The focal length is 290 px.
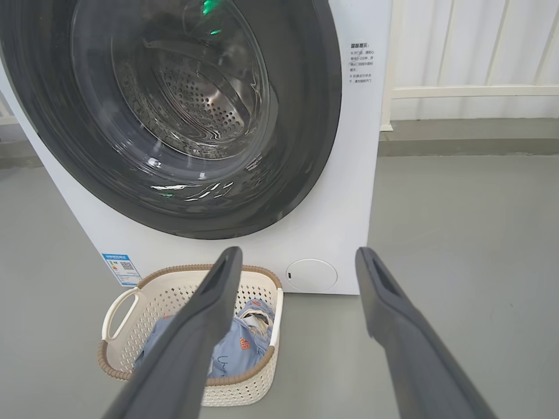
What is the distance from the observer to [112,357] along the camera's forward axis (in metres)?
0.444

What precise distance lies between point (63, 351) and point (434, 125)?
1.423 metres

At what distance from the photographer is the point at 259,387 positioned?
0.418 metres

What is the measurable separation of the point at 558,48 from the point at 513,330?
1.115 meters

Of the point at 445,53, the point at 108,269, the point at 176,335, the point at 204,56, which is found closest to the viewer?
the point at 176,335

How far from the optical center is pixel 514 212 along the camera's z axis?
0.797 m

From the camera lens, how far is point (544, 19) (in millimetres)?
937

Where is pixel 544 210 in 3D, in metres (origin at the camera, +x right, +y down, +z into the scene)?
(0.763, 0.003, 0.790)

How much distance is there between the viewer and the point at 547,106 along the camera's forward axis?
45.54 inches

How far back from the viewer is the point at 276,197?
0.427 metres

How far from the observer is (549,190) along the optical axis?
0.864 m

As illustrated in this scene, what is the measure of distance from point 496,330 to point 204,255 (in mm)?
580

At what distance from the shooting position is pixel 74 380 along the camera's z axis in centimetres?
52.9

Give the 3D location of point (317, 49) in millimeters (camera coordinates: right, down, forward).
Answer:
(40, -173, 307)

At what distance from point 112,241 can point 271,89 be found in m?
0.450

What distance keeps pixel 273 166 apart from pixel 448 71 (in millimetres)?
1055

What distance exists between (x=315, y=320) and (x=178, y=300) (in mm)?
282

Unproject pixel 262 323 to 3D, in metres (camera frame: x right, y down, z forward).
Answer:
(-0.032, 0.210, 0.531)

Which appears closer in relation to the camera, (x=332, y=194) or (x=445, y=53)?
(x=332, y=194)

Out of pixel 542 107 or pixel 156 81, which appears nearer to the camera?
pixel 156 81

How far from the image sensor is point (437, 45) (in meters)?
1.036

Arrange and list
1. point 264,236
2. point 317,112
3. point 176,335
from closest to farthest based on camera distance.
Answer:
point 176,335
point 317,112
point 264,236

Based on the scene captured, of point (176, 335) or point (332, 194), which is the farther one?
point (332, 194)
